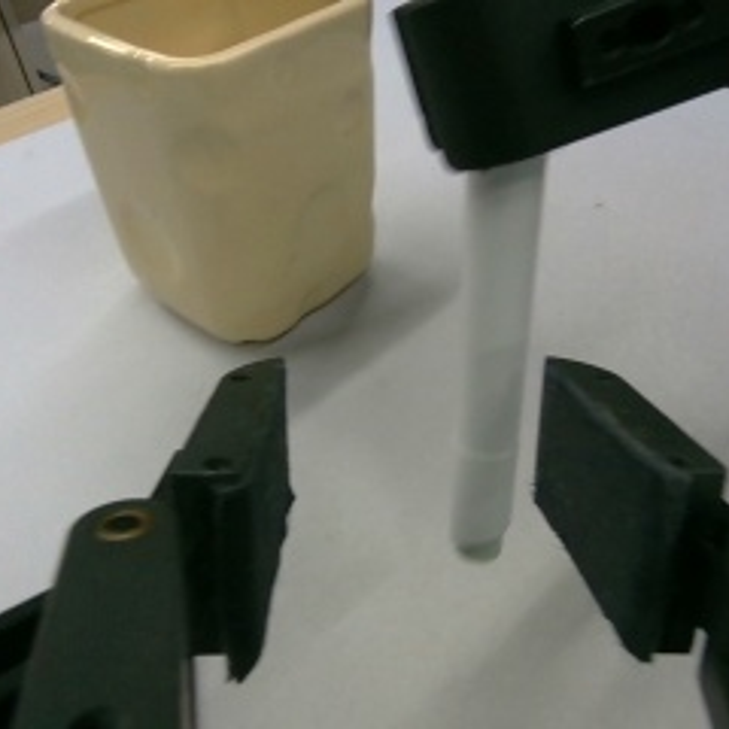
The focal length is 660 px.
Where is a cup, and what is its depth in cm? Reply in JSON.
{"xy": [220, 86], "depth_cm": 17.3}
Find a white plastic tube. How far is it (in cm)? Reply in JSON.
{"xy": [493, 429], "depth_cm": 11.2}
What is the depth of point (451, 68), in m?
0.089
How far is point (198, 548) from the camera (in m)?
0.074
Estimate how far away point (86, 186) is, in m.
0.343
